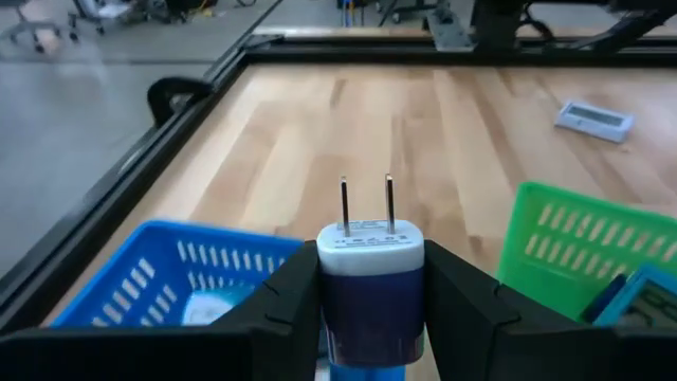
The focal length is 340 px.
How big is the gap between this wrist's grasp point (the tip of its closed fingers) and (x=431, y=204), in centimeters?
18.0

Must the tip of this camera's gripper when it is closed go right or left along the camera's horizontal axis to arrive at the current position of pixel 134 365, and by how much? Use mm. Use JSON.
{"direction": "left", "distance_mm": 32}

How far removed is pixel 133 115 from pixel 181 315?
240.6cm

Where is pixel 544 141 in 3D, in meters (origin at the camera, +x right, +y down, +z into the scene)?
(0.202, -0.052, 0.338)

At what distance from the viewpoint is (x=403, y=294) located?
0.083 metres

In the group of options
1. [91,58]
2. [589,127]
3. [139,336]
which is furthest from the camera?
[91,58]

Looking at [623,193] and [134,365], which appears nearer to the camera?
[134,365]

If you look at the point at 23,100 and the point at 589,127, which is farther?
the point at 23,100

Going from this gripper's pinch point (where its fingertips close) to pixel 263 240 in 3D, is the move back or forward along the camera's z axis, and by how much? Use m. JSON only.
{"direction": "forward", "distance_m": 0.074}

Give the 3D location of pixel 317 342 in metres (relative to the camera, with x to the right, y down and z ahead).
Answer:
(-0.006, 0.038, 0.086)

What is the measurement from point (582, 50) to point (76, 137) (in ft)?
8.135

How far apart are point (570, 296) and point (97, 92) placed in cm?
307.0

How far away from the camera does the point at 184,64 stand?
2807mm

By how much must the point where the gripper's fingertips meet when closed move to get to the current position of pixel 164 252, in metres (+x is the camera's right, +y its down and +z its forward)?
(-0.114, 0.015, 0.090)

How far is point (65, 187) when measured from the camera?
5.496ft

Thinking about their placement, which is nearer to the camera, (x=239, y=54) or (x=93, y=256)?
(x=93, y=256)

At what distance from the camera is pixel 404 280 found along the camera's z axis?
0.083m

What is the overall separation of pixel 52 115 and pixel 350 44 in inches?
102.07

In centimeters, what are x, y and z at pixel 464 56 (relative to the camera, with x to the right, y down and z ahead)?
(17.2, -19.1, 47.4)

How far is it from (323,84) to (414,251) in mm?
404

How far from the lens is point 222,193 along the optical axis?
29.9 cm

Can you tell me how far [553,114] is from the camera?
375mm

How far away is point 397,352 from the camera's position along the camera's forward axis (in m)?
0.085

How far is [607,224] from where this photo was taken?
0.193m

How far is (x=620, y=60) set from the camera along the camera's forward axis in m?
0.455

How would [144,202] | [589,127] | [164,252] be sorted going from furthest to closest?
[589,127], [144,202], [164,252]
